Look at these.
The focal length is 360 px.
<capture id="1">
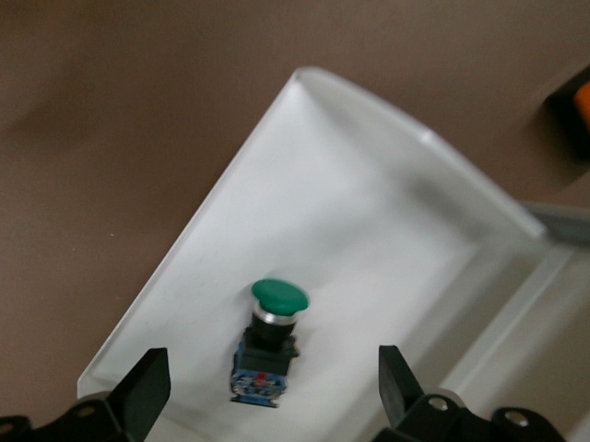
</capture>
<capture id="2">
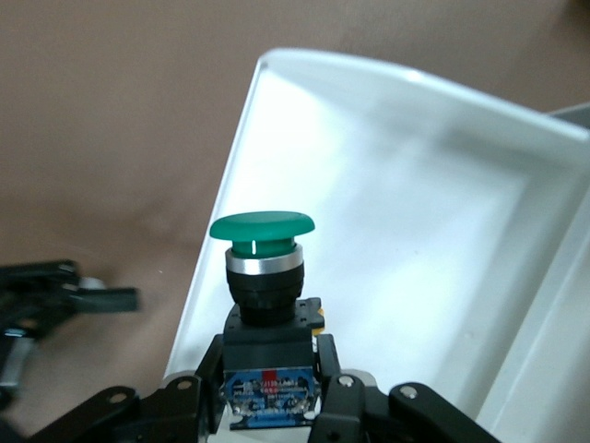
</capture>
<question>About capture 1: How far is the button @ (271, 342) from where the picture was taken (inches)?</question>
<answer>9.3 inches.</answer>
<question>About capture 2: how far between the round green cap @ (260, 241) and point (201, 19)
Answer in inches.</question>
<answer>9.9 inches.</answer>
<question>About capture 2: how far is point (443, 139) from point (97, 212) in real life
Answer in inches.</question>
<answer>11.6 inches.</answer>
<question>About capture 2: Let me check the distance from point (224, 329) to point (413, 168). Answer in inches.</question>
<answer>6.5 inches.</answer>
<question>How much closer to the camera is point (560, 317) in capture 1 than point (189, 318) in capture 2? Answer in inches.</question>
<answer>1.8 inches.</answer>
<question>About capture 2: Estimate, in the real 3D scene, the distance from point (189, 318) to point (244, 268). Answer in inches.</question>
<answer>5.4 inches.</answer>
